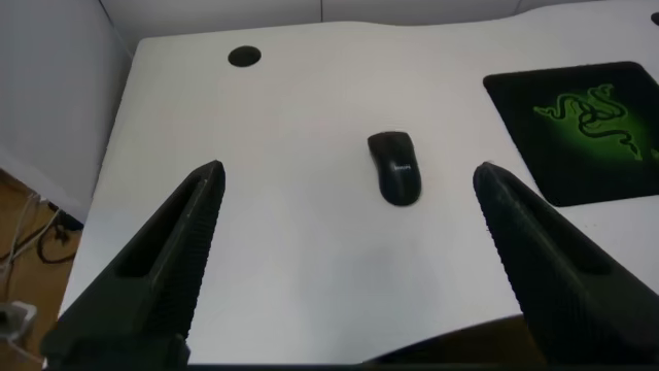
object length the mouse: 10.6 cm
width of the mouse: 5.1 cm
